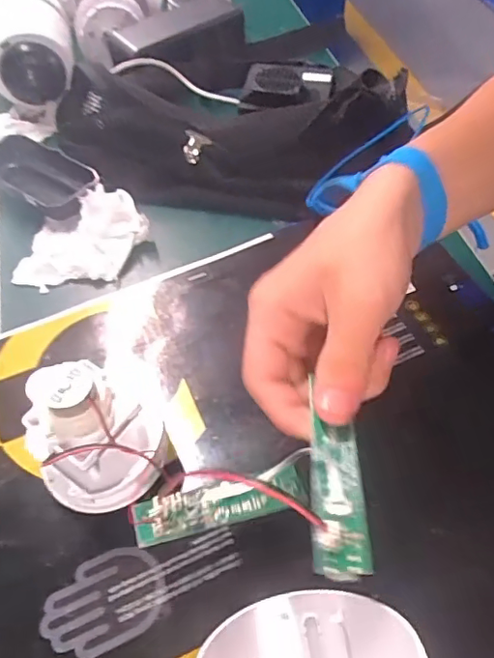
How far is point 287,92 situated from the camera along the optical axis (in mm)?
454

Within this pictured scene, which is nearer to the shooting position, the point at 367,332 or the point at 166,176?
the point at 367,332

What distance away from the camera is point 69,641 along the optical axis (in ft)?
0.865

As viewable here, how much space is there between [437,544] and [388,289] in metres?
0.146

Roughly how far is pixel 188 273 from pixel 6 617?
233 millimetres

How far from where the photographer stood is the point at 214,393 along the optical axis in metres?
0.339

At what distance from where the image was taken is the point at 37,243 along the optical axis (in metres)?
0.408

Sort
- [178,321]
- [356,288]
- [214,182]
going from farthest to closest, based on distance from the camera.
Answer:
[214,182] → [178,321] → [356,288]

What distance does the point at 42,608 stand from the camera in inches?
10.68

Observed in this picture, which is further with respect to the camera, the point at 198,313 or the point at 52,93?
the point at 52,93

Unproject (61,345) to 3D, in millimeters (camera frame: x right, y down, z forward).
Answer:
(-122, 11, 356)

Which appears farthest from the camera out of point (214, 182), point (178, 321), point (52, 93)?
point (52, 93)

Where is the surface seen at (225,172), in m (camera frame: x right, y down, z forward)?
(-0.017, -0.122, 0.416)

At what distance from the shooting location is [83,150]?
0.429 metres

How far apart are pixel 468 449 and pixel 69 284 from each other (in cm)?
28.5

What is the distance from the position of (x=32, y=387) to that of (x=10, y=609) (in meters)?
0.110

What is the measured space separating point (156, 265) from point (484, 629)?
303mm

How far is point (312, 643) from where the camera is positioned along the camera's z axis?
0.715ft

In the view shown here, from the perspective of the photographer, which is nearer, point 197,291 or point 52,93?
point 197,291

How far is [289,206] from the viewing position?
421 millimetres

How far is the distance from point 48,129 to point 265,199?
217 mm

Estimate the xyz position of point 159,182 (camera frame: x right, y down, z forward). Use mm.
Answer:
(-70, -119, 433)

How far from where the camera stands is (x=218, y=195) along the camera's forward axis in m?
0.427
